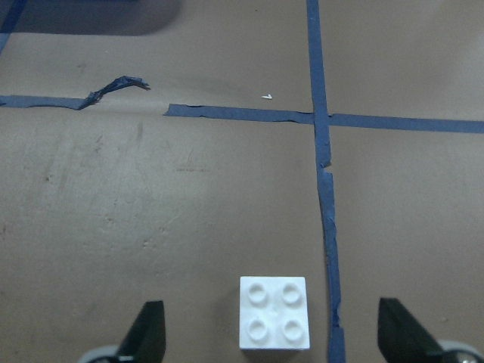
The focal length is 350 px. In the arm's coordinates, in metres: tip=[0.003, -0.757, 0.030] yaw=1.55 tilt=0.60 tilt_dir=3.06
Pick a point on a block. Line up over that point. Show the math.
Block: at (274, 311)
Where the gripper would land: (269, 311)
Gap right in the image: about 0.003 m
Gap up in the image: about 0.000 m
Image right, in the arm's axes = (cos(yaw), sin(yaw)) = (cos(1.55), sin(1.55)) = (0.021, 1.000)
Image up, in the arm's axes = (-sin(yaw), cos(yaw)) = (-1.000, 0.021)
Move = gap right * image right + gap up * image up = 0.003 * (0.021, 1.000) + 0.000 * (-1.000, 0.021) = (0.000, 0.003) m
Target = tip + move = (0.003, -0.757) + (0.000, 0.003) = (0.003, -0.754) m
Length of the move = sqrt(0.000^2 + 0.003^2) = 0.003 m
Lined up before the move (within 0.02 m)? 0.003 < 0.02, so yes
